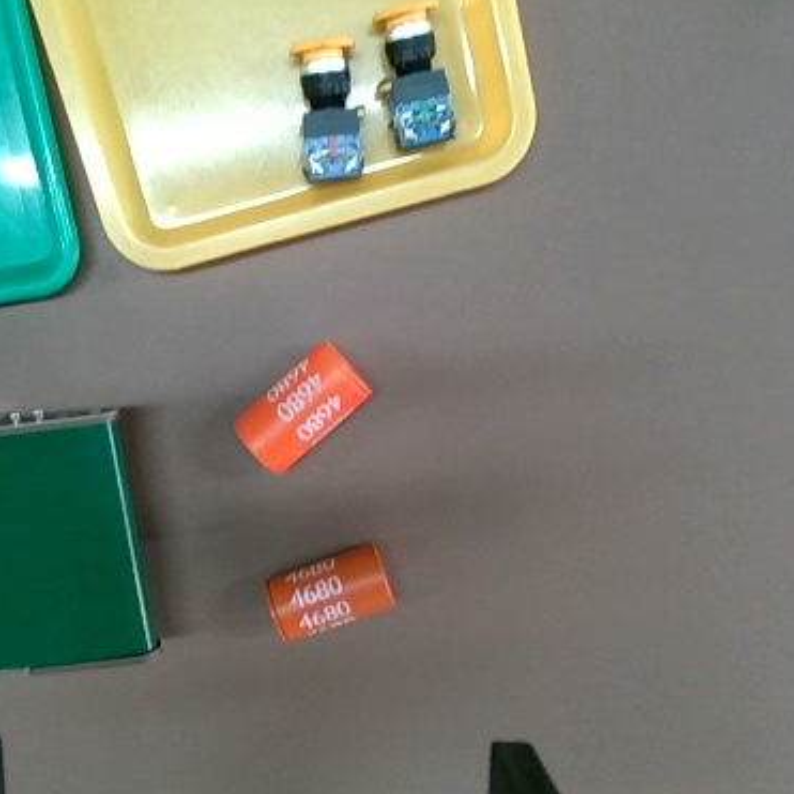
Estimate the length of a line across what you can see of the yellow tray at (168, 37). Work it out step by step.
Physical size: about 26.6 cm
Edge pixels: (67, 111), (518, 21)
Size in pixels = sqrt((518 - 67)^2 + (111 - 21)^2) = 460 px
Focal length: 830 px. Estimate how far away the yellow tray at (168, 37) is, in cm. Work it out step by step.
Depth = focal length * physical size / size in pixels = 830 * 26.6 / 460 = 48.0 cm
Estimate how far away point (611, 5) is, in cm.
49.6
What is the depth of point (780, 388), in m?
0.557
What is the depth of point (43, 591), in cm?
51.0
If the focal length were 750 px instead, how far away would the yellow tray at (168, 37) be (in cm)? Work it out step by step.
Depth = focal length * physical size / size in pixels = 750 * 26.6 / 460 = 43.4 cm
